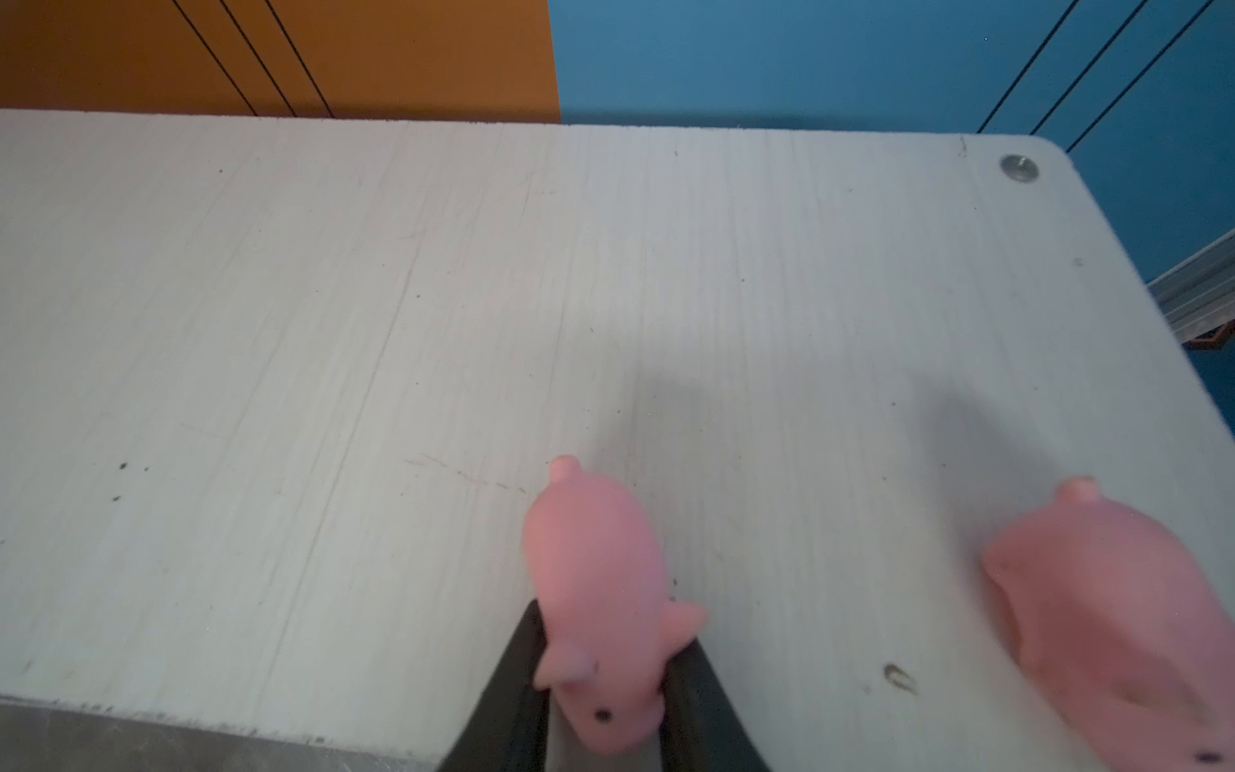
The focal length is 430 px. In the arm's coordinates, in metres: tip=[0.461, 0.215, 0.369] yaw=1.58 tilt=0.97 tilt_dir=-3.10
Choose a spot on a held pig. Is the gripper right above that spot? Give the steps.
Held pig: at (602, 602)
Going straight down, the gripper lands at: (598, 621)
Offset right in the picture ≈ 0.001 m
Offset up in the picture ≈ 0.002 m
Picture right, in the arm's axes = (cos(yaw), sin(yaw)) = (cos(1.58), sin(1.58)) = (-0.009, 1.000)
Picture up, in the arm's axes = (-sin(yaw), cos(yaw)) = (-1.000, -0.009)
Move = offset right · picture right + offset up · picture up = 0.001 · (-0.009, 1.000) + 0.002 · (-1.000, -0.009) = (-0.002, 0.001) m
New position = tip + move = (0.461, 0.215) + (-0.002, 0.001) = (0.459, 0.216) m
Length of the move = √((-0.002)² + 0.001²) = 0.002 m
Lined up (within 0.02 m)? 0.002 < 0.02, so yes
